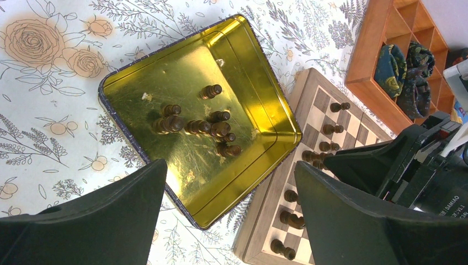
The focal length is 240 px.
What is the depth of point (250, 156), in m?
0.317
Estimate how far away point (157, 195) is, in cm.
13.2
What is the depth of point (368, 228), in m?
0.069
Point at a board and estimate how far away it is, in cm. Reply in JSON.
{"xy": [315, 93], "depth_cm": 35.6}
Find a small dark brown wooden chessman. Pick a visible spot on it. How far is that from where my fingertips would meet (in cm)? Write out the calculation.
Where the fingertips would meet: at (231, 165), depth ≈ 14.9 cm
Small dark brown wooden chessman: at (336, 107), depth ≈ 36.5 cm
Forward = object depth - fingertip depth = 36.5 - 14.9 = 21.6 cm
Right of the fingertips ≈ 16.0 cm
Down from the fingertips ≈ -6.2 cm
Distance = √(forward² + right² + down²) = √(21.6² + 16.0² + (-6.2)²) = 27.6 cm
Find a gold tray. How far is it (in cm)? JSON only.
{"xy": [218, 57], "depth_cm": 29.2}
